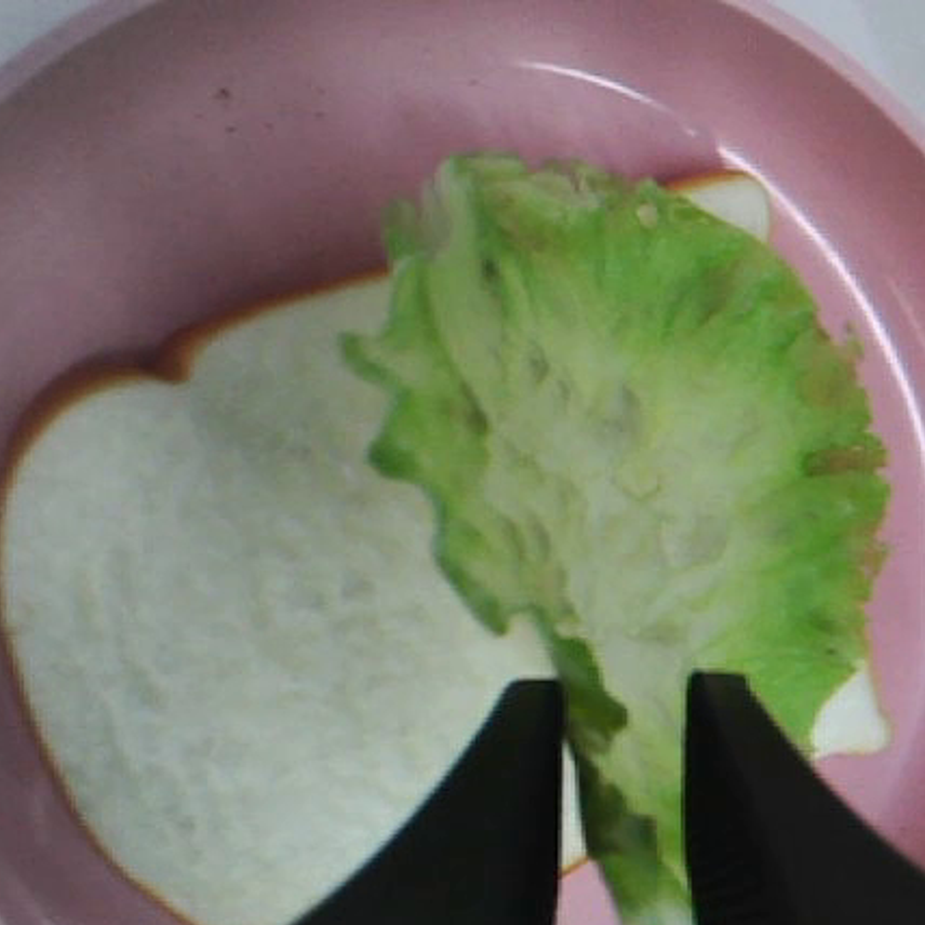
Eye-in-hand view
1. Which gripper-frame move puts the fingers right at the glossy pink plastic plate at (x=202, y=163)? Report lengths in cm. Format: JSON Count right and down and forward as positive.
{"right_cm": -6, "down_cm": -6, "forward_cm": 7}
